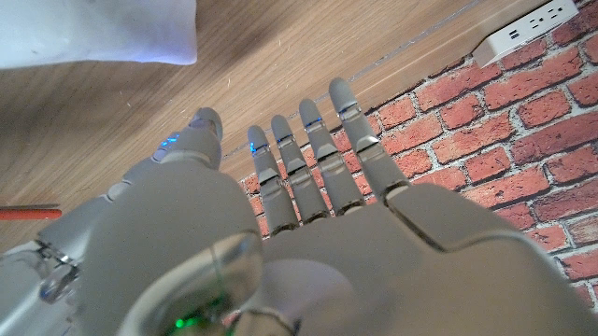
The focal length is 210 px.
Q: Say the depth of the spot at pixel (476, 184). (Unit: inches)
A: Approx. 20.7 inches
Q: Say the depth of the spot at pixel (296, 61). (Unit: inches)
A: Approx. 9.6 inches
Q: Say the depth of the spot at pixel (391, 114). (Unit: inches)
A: Approx. 22.9 inches
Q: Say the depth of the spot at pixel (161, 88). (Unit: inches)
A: Approx. 7.6 inches
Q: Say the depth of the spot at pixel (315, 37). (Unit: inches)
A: Approx. 8.7 inches
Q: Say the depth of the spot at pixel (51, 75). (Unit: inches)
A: Approx. 5.5 inches
